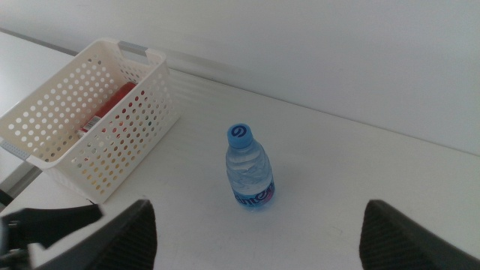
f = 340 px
Operator: Depth reading at the bottle at (249, 170)?
Robot: 45.2 centimetres
